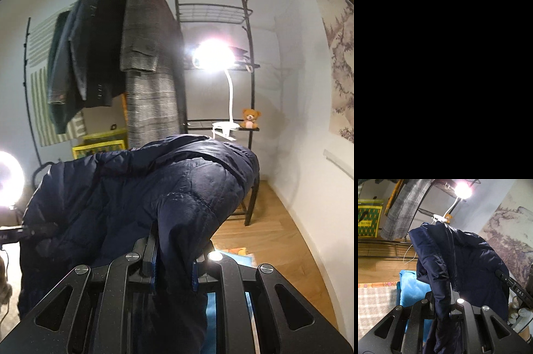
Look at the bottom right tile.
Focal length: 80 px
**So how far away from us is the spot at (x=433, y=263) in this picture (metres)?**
0.084

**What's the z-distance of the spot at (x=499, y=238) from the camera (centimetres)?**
70.8

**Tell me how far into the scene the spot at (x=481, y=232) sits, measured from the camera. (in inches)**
33.9

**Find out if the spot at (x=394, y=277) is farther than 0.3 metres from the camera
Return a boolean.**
true

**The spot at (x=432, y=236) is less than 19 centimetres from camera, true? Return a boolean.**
true

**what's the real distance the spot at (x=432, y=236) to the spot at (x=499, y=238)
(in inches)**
34.8

